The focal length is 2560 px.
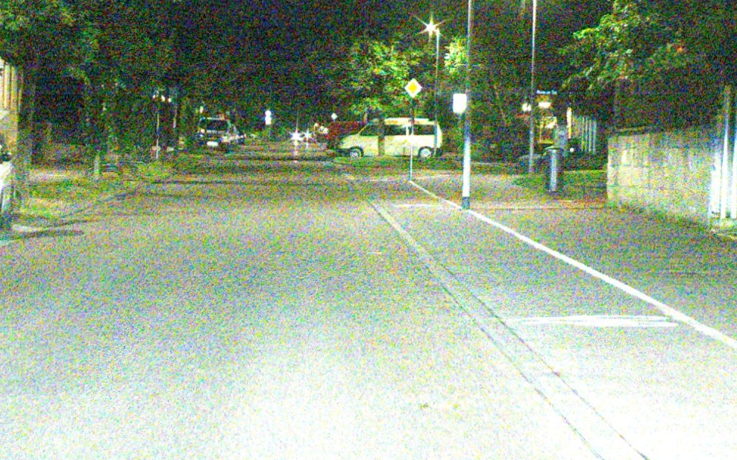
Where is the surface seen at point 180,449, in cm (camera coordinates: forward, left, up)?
(1206, 89, -103)

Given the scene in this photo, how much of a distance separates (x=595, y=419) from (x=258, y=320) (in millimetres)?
7112

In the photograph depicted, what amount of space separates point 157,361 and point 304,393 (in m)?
2.09

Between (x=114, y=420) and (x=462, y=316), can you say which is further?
(x=462, y=316)

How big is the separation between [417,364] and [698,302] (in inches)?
223

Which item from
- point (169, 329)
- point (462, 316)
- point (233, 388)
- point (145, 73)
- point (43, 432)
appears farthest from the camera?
point (145, 73)

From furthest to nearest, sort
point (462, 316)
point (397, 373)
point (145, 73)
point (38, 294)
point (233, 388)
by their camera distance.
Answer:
point (145, 73) > point (38, 294) > point (462, 316) > point (397, 373) > point (233, 388)

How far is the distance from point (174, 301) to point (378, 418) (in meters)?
8.54

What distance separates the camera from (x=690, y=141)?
40.9 meters

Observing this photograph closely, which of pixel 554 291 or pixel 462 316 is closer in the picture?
pixel 462 316

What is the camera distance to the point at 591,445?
12361mm

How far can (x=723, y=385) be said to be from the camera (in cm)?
1479

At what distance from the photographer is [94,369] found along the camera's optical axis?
614 inches

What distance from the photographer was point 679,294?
2267 centimetres

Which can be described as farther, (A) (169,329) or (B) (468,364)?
(A) (169,329)

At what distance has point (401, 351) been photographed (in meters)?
17.3

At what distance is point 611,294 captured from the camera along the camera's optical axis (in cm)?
2267

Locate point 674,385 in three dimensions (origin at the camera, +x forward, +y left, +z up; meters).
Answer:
(14.77, -1.76, -0.89)

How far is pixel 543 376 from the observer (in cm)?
1580

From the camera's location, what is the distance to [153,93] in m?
71.3

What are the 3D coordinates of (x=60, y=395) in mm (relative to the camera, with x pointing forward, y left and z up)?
(14105, 1703, -908)

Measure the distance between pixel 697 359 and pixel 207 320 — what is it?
477cm

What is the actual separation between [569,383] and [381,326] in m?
4.59
